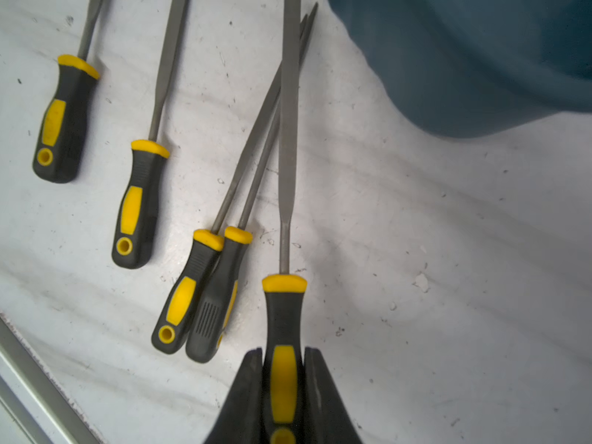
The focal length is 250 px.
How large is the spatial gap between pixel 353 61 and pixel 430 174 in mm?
68

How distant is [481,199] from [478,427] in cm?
10.8

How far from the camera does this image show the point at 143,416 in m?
0.134

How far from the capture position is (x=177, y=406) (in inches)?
5.25

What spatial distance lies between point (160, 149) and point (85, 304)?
0.304 ft

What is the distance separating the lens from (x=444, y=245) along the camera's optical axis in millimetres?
130

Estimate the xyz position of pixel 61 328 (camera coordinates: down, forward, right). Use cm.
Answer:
(5.7, 13.5, -13.3)

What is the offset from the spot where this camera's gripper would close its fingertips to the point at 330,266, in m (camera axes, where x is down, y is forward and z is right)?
(-0.029, 0.036, 0.021)

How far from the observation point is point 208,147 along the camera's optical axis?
13.3 cm

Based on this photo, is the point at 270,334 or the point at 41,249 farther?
the point at 41,249

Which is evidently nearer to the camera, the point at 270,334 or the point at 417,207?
the point at 270,334

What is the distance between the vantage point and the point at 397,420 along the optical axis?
0.428 feet

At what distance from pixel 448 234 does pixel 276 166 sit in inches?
3.71

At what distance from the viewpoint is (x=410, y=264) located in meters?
0.131

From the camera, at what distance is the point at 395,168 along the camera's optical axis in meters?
0.131

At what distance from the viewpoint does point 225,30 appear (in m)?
0.133

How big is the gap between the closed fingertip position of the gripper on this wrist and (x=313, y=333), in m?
0.039

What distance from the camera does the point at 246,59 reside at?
132 mm

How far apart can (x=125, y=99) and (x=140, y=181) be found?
4.9cm

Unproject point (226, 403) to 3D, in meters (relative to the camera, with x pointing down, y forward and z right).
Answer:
(0.045, 0.066, -0.019)

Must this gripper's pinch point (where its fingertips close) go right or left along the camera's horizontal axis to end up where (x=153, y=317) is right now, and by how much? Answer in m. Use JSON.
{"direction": "left", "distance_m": 0.075}

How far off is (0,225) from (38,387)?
0.090 metres

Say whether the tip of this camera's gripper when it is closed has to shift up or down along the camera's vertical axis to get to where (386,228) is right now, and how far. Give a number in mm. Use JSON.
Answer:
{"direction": "up", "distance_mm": 47}

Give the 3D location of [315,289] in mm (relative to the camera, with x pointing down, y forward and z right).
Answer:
(33, 131, 10)
